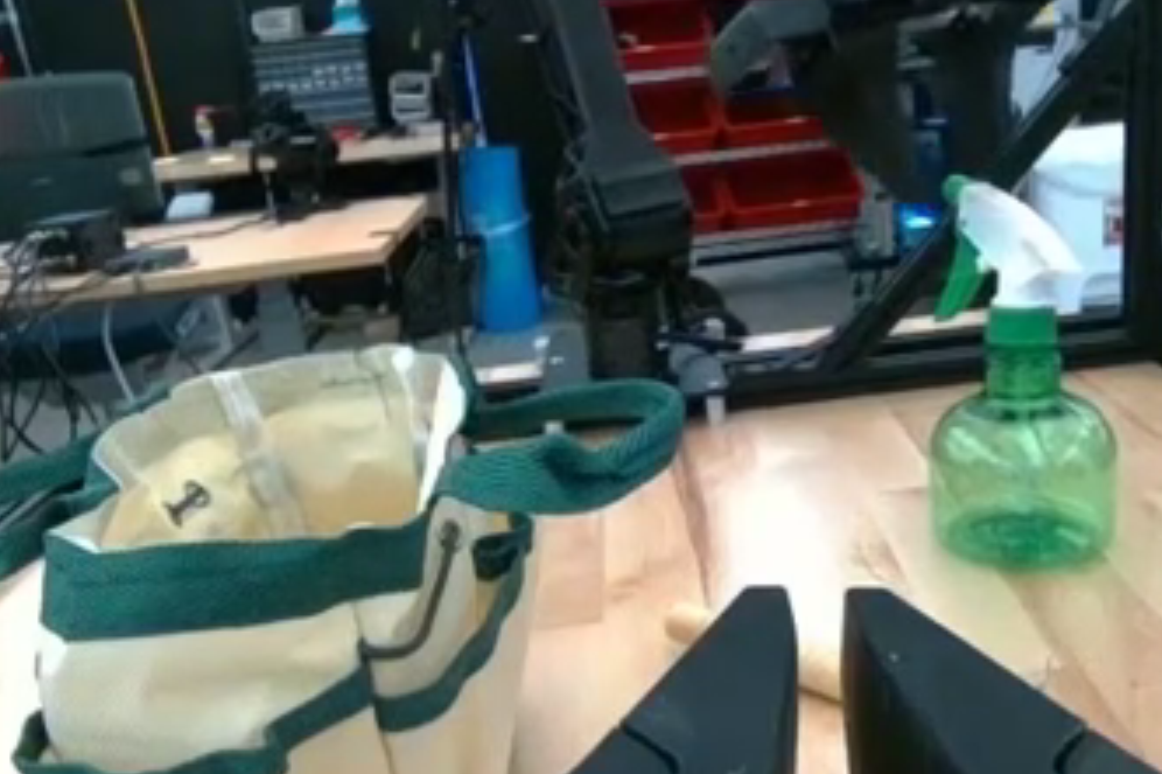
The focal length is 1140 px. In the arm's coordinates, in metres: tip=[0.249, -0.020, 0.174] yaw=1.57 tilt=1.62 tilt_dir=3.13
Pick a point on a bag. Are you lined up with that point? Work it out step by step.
Bag: at (257, 583)
Going straight down, the gripper lands: below the picture
Offset right in the picture ≈ -0.118 m
Offset up in the picture ≈ 0.135 m
Picture right, in the arm's axes = (cos(yaw), sin(yaw)) = (cos(1.57), sin(1.57)) = (0.001, 1.000)
Picture up, in the arm's axes = (-sin(yaw), cos(yaw)) = (-1.000, 0.001)
Move = offset right · picture right + offset up · picture up = -0.118 · (0.001, 1.000) + 0.135 · (-1.000, 0.001) = (-0.135, -0.118) m
New position = tip + move = (0.249, -0.020) + (-0.135, -0.118) = (0.114, -0.138) m
Length of the move = √((-0.135)² + (-0.118)²) = 0.179 m
Lined up (within 0.02 m)? 0.179 ≥ 0.02, so no
